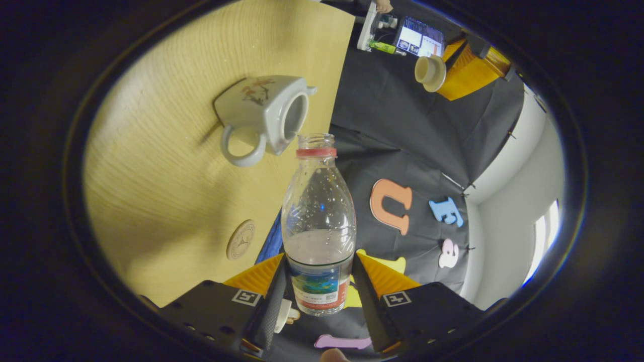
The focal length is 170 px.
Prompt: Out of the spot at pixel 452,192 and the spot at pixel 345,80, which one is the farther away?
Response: spot at pixel 452,192

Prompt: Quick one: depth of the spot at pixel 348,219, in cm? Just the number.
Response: 10.9

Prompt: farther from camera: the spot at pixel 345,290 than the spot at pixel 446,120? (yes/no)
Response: no

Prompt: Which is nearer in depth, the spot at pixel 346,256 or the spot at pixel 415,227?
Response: spot at pixel 346,256

